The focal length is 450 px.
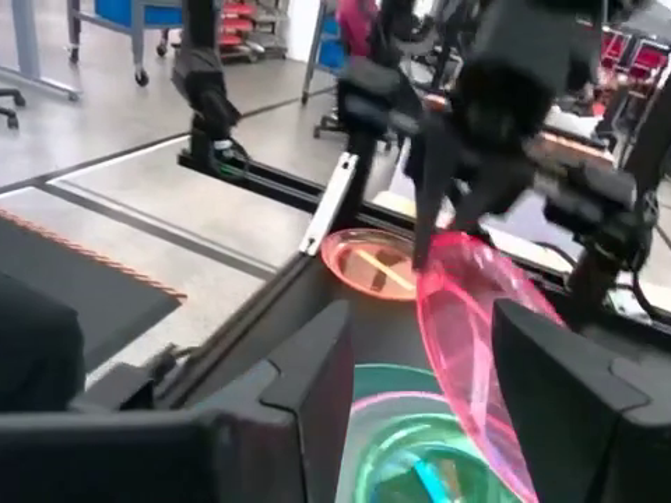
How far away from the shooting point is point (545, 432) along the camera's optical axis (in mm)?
76

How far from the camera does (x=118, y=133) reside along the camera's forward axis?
3.05 metres

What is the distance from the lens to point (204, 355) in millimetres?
403

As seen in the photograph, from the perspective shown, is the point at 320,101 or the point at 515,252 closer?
the point at 515,252

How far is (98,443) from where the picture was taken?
37mm

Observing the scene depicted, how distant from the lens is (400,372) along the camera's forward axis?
1.200 feet

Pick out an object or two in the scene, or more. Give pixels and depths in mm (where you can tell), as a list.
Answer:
- pink plate [469, 322]
- orange plate [371, 263]: 583 mm

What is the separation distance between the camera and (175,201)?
8.022 feet

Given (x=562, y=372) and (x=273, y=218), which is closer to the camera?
(x=562, y=372)

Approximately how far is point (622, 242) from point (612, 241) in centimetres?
1.2

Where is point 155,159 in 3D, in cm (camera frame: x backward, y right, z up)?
(-284.4, -107.2, 55.0)

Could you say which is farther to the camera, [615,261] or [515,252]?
[515,252]

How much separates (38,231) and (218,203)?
82.7 centimetres

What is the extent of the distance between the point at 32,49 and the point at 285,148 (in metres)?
1.89

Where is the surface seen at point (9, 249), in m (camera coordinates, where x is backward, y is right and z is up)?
(-1.824, -1.225, 0.007)

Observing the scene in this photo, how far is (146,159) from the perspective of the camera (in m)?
2.82

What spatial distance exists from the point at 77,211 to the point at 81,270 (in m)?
0.50

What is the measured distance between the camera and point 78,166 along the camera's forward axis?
2.56 m
